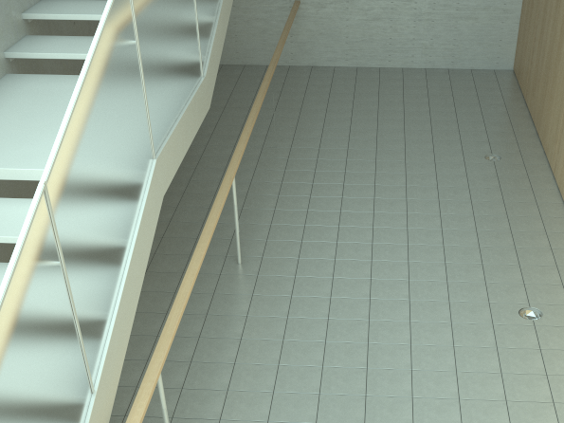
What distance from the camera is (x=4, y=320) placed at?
2.89m

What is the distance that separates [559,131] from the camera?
8616 millimetres

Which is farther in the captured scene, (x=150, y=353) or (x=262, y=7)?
(x=262, y=7)

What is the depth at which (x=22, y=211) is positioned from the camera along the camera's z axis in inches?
191

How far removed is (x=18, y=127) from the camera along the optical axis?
5625mm

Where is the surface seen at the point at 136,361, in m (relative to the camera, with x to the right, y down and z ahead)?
(-1.08, 1.09, 5.90)

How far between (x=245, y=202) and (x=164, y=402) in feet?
13.1

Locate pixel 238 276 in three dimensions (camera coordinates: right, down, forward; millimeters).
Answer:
(-374, 555, 6991)

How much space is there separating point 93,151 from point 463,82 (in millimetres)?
8508

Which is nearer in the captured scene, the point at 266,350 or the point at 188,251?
the point at 266,350

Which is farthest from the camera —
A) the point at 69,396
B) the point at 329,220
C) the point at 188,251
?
the point at 329,220

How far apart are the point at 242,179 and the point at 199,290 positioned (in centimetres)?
227

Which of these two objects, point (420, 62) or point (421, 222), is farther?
point (420, 62)

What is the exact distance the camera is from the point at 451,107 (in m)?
10.7

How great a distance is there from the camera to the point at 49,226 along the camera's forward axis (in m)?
3.34

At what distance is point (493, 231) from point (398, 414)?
2898 mm

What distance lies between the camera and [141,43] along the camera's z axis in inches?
186

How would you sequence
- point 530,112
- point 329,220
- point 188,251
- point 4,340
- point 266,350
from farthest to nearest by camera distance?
point 530,112
point 329,220
point 188,251
point 266,350
point 4,340

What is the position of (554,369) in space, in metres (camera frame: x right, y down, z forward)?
(1.97, 1.11, 5.64)

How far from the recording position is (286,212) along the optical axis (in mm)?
8086

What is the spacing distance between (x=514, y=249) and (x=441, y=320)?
140cm

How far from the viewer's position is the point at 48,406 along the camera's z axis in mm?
3228

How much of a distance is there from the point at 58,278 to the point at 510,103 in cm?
849
